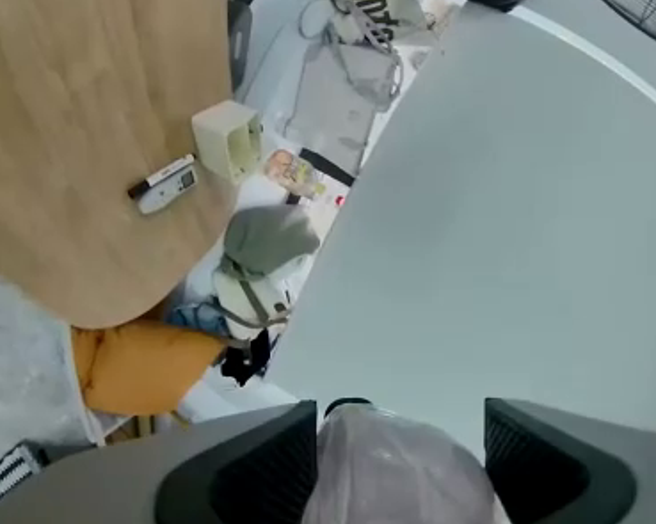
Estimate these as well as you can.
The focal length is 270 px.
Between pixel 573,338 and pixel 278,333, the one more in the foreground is pixel 573,338.
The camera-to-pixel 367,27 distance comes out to 0.661 meters.
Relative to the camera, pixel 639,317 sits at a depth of 0.536 meters.
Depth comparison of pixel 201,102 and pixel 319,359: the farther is pixel 319,359.
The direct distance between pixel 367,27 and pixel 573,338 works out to 1.248 meters.
